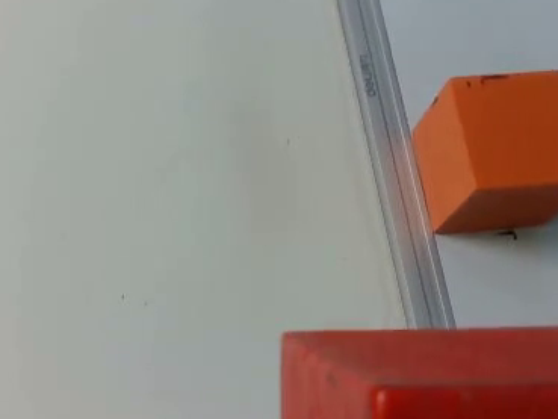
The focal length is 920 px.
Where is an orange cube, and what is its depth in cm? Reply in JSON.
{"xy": [498, 141], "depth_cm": 37.2}
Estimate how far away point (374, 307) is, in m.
0.404
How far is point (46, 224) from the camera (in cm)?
40.7
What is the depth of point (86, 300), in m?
0.396
